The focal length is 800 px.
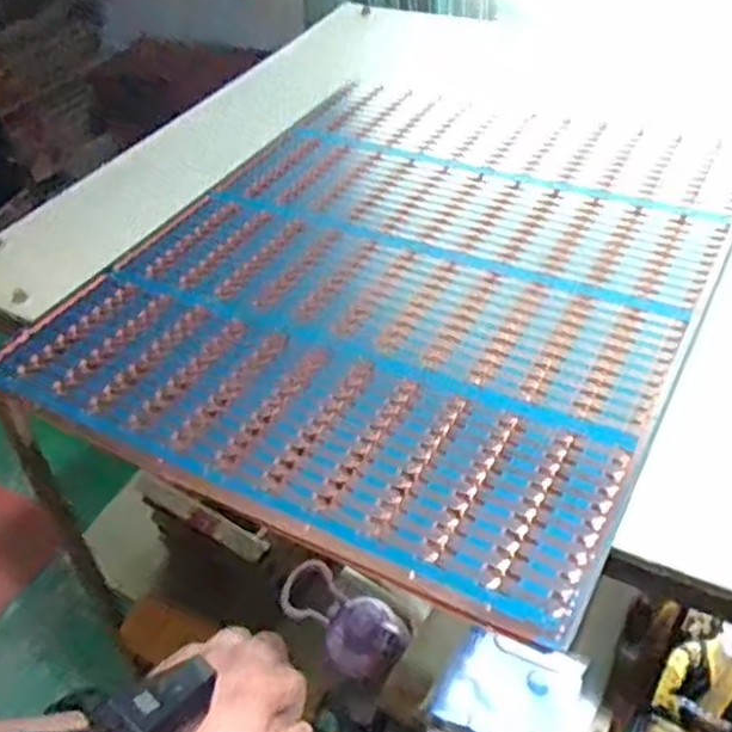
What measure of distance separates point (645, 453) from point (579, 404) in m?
0.05

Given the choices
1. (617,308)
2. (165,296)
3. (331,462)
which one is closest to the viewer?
(331,462)

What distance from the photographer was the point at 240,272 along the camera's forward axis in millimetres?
587

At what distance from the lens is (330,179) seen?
0.67 metres

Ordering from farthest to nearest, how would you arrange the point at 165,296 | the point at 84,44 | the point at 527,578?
the point at 84,44, the point at 165,296, the point at 527,578

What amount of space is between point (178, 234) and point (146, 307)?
98 millimetres

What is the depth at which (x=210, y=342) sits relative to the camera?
1.746 ft

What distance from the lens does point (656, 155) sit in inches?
25.33

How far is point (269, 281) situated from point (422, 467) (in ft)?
0.68

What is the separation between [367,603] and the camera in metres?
0.72

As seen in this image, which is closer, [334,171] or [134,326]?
[134,326]

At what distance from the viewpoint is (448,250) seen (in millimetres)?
582

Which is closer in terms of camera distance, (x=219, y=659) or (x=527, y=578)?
(x=527, y=578)

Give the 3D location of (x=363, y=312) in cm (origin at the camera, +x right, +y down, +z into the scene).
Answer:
(-0.2, -3.6, 53.7)

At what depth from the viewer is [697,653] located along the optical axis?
530 millimetres

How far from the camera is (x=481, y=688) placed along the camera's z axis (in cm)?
52.8

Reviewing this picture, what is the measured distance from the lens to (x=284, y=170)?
0.69 m

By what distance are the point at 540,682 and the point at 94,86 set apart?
1901 mm

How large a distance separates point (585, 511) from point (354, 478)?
12.2cm

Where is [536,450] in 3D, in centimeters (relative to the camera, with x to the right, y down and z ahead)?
(9.3, 4.6, 43.4)

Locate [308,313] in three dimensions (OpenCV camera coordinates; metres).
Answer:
(-0.039, -0.036, 0.542)

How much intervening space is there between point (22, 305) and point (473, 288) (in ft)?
1.10

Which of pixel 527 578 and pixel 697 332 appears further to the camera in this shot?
pixel 697 332
